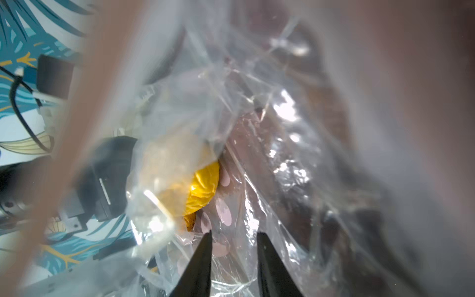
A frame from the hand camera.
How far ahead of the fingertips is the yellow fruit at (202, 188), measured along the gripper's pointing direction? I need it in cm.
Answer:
Approximately 4.3 centimetres.
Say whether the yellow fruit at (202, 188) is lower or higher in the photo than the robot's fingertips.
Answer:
Higher.
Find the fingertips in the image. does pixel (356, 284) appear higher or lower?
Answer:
Lower.
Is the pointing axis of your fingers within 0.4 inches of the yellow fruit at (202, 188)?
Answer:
Nope.
